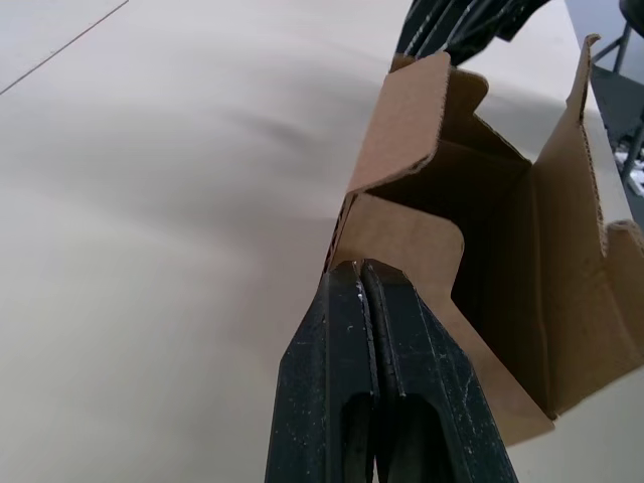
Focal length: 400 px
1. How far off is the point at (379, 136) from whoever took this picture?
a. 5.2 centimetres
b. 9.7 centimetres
b
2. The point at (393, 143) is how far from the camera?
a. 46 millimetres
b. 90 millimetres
b
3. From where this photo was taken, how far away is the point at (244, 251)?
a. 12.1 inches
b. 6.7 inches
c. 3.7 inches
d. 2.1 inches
b
